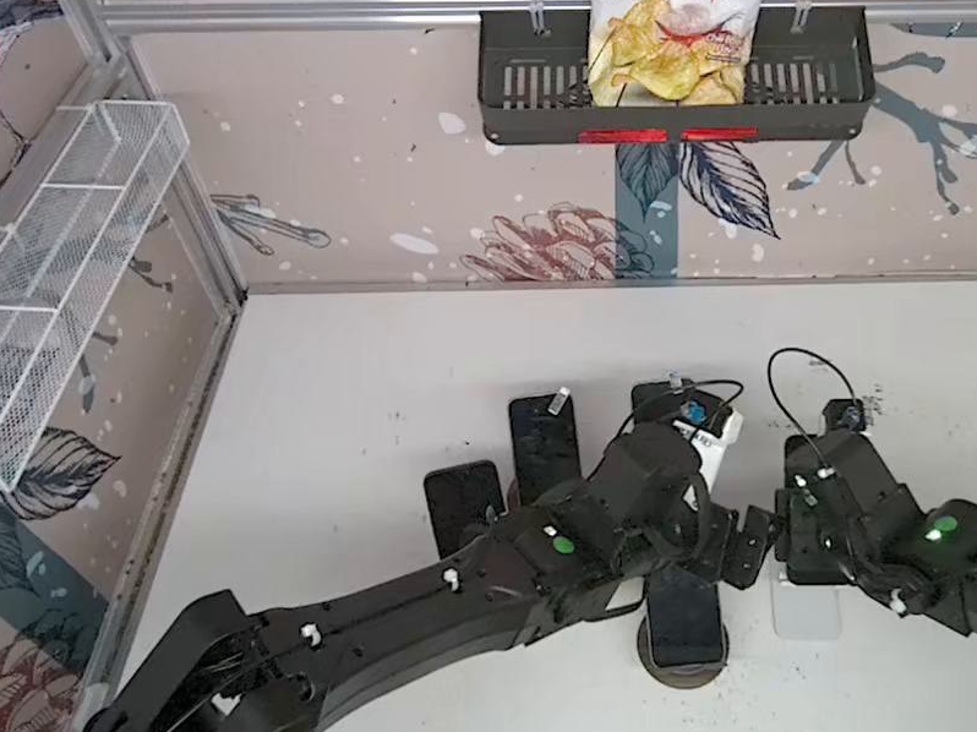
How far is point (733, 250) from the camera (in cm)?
124.6
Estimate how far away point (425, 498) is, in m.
0.848
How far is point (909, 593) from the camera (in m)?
0.596
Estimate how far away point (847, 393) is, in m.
0.767
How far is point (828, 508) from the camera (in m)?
0.670
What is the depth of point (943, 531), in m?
0.609
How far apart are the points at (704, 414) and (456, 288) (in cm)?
63.8
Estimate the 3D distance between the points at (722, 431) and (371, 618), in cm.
33.7
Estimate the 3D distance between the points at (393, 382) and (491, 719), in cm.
44.9
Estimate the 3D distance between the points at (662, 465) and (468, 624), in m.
0.174
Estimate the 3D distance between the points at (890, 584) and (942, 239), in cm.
75.3
